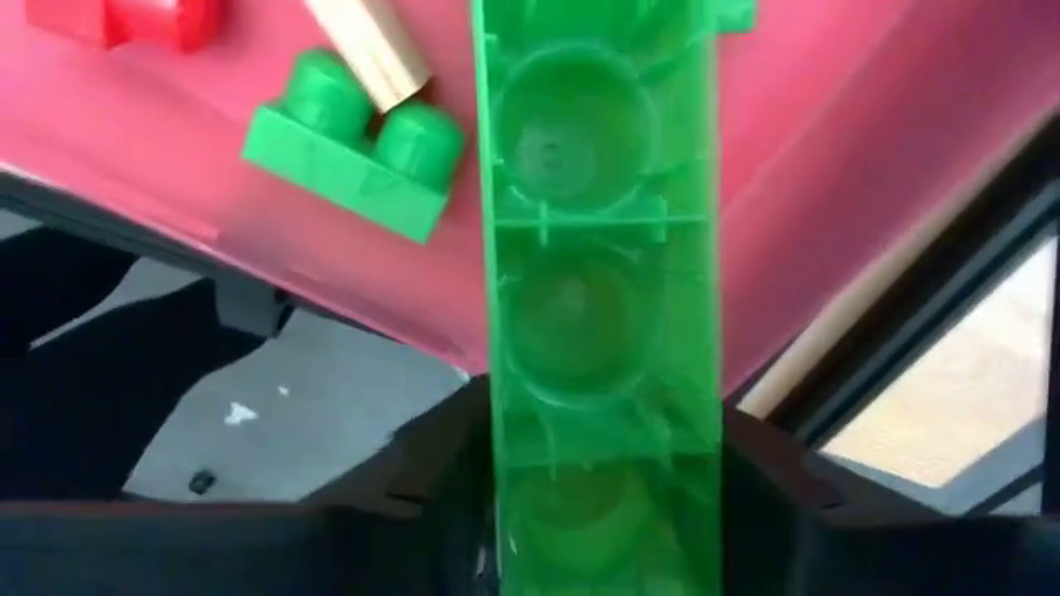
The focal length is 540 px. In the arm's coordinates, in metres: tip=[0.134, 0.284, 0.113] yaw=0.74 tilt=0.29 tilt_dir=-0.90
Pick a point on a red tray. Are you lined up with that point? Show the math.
Red tray: at (928, 149)
Where the gripper would land: (582, 391)
Error right in the image ≈ 0.108 m
Error up in the image ≈ 0.020 m
Image right, in the arm's axes = (cos(yaw), sin(yaw)) = (cos(0.74), sin(0.74)) = (0.738, 0.674)
Image up, in the arm's axes = (-sin(yaw), cos(yaw)) = (-0.674, 0.738)
Move = error right * image right + error up * image up = 0.108 * (0.738, 0.674) + 0.020 * (-0.674, 0.738) = (0.066, 0.088) m
New position = tip + move = (0.134, 0.284) + (0.066, 0.088) = (0.200, 0.372) m
Length of the move = sqrt(0.066^2 + 0.088^2) = 0.110 m
Lined up (within 0.02 m)? 0.110 >= 0.02, so no
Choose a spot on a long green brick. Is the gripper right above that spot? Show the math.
Long green brick: at (598, 249)
Where the gripper would land: (582, 391)
Error right in the image ≈ 0.001 m
Error up in the image ≈ 0.033 m
Image right, in the arm's axes = (cos(yaw), sin(yaw)) = (cos(0.74), sin(0.74)) = (0.738, 0.674)
Image up, in the arm's axes = (-sin(yaw), cos(yaw)) = (-0.674, 0.738)
Move = error right * image right + error up * image up = 0.001 * (0.738, 0.674) + 0.033 * (-0.674, 0.738) = (-0.022, 0.025) m
New position = tip + move = (0.134, 0.284) + (-0.022, 0.025) = (0.112, 0.309) m
Length of the move = sqrt((-0.022)^2 + 0.025^2) = 0.033 m
Lined up (within 0.02 m)? 0.033 >= 0.02, so no
